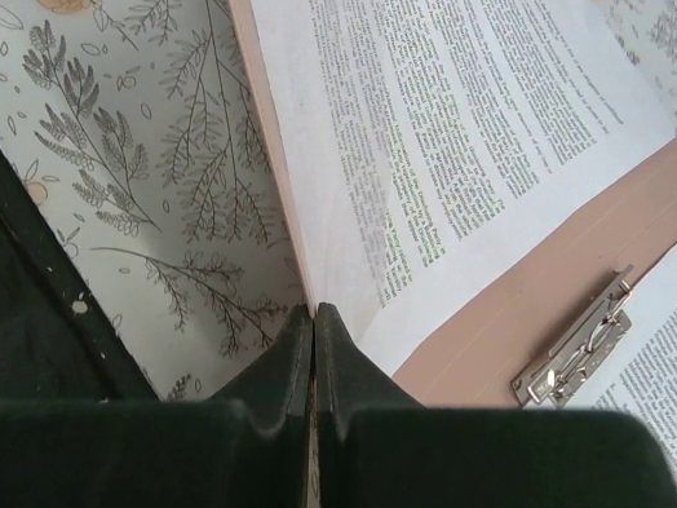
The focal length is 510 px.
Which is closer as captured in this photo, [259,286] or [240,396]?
[240,396]

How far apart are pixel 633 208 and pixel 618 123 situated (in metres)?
0.053

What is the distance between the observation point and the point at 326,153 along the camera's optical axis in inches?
9.49

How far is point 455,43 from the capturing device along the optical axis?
0.929 ft

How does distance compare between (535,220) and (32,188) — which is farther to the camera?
(535,220)

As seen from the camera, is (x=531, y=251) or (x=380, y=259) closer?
(x=380, y=259)

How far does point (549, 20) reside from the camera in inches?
12.16

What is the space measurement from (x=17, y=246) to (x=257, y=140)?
4.51 inches

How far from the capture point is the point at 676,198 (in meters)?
0.300

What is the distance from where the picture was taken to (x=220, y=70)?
246 mm

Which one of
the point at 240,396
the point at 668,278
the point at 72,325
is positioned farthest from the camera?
the point at 668,278

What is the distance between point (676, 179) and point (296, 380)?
305 mm

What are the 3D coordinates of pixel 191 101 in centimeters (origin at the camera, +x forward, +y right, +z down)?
(23.8, -7.0, -7.2)

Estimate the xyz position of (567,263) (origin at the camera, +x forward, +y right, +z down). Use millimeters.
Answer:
(267, 119, 5)

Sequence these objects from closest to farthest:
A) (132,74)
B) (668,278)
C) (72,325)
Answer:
(72,325) → (132,74) → (668,278)

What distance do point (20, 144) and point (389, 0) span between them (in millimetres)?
200

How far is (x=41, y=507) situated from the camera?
0.029m

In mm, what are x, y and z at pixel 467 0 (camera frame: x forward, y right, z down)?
(293, 74, -146)

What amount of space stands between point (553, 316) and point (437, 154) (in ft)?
0.328

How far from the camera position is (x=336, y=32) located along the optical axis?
26.1 centimetres

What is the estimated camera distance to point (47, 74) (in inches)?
8.78

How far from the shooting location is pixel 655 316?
10.81 inches

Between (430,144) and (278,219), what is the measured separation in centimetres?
9.0
